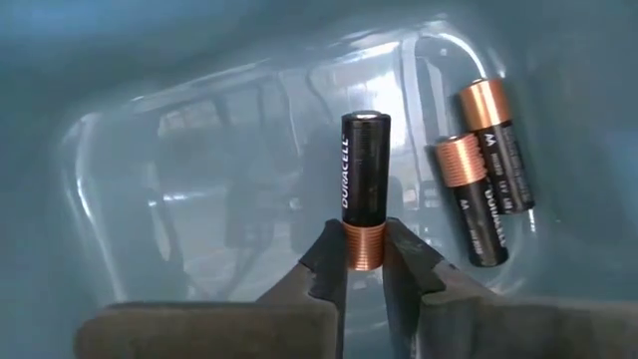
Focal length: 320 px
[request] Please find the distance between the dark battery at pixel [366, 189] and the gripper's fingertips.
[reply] 0.025 metres from the fingertips.
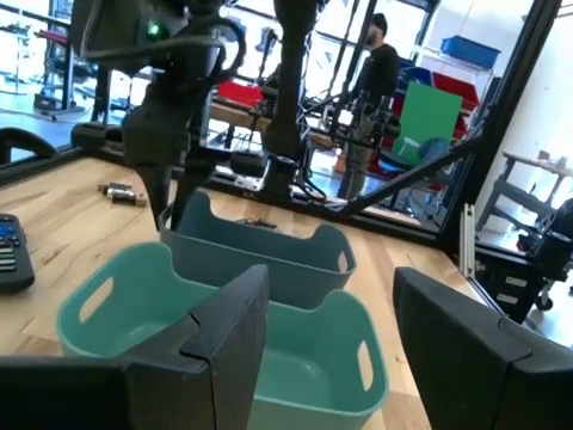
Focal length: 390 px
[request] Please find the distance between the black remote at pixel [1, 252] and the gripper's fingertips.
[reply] 0.363 metres from the fingertips.
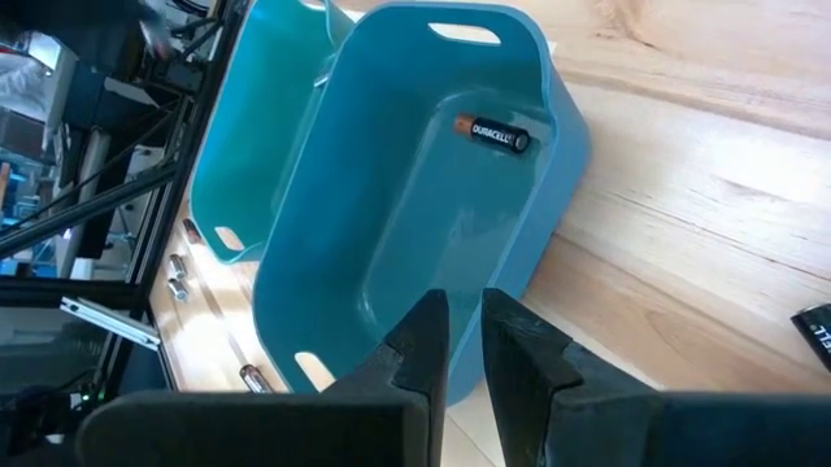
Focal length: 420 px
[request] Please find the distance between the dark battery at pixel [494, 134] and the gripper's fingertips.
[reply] 0.155 metres from the fingertips.
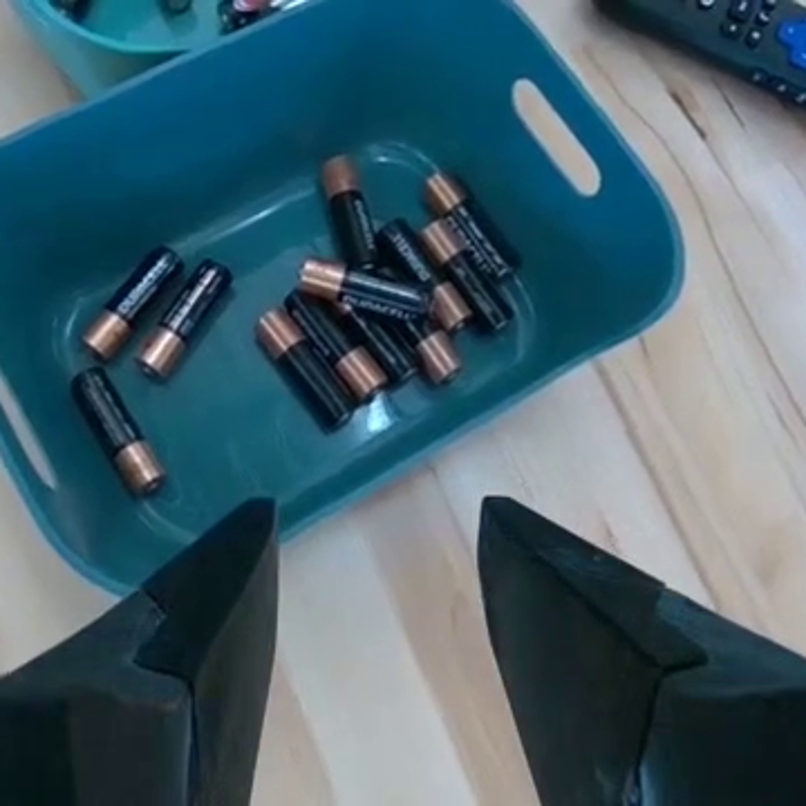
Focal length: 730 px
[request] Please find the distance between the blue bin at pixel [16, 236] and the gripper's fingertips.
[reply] 0.189 metres from the fingertips.
